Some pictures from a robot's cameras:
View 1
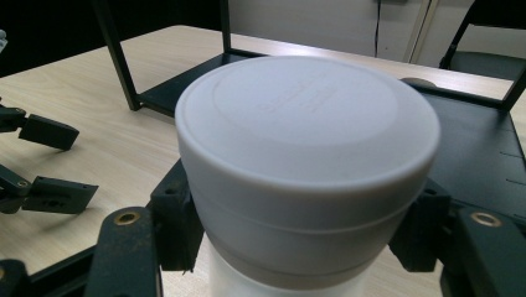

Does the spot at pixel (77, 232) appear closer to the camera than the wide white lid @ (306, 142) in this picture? no
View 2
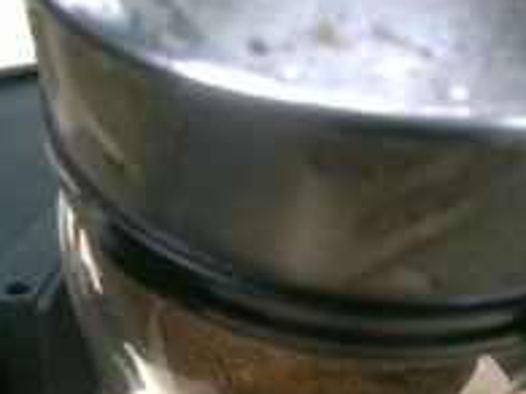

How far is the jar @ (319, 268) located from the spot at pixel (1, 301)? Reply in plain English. The jar @ (319, 268) and the spot at pixel (1, 301) sit about 0.044 m from each other.
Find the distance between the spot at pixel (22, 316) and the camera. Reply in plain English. The spot at pixel (22, 316) lies at roughly 0.073 m from the camera.
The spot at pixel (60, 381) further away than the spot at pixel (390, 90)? yes
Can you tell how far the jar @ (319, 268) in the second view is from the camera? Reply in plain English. Looking through the camera, the jar @ (319, 268) in the second view is about 0.052 m away.
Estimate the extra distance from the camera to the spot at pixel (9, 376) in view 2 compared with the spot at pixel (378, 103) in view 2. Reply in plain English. Subtracting the depth of the spot at pixel (378, 103) in view 2 from that of the spot at pixel (9, 376) in view 2 gives 0.032 m.
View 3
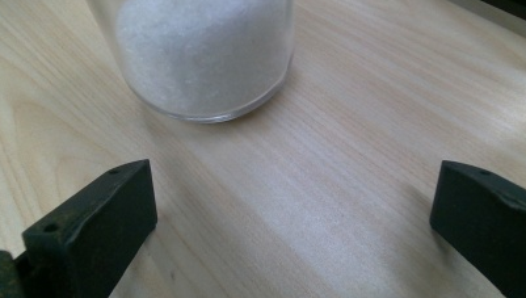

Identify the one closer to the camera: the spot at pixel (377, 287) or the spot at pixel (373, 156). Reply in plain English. Checking the spot at pixel (377, 287) against the spot at pixel (373, 156), the one with less depth is the spot at pixel (377, 287).
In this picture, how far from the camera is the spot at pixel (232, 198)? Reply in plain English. The distance from the camera to the spot at pixel (232, 198) is 0.120 m.
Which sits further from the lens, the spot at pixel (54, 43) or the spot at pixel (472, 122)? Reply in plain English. Of the spot at pixel (472, 122) and the spot at pixel (54, 43), the more remote from the camera is the spot at pixel (54, 43).
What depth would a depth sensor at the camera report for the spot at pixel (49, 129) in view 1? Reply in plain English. From where the picture was taken, the spot at pixel (49, 129) in view 1 is about 0.253 m away.
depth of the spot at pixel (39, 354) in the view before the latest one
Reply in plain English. The image puts the spot at pixel (39, 354) in the view before the latest one at a depth of 0.074 m.
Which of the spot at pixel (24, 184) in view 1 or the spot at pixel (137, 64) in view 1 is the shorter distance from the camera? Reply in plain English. Measured from the camera, the closer of the spot at pixel (24, 184) in view 1 and the spot at pixel (137, 64) in view 1 is the spot at pixel (24, 184) in view 1.
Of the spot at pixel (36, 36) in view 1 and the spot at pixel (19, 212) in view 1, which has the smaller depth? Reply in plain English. For the spot at pixel (36, 36) in view 1 versus the spot at pixel (19, 212) in view 1, closer to the camera is the spot at pixel (19, 212) in view 1.
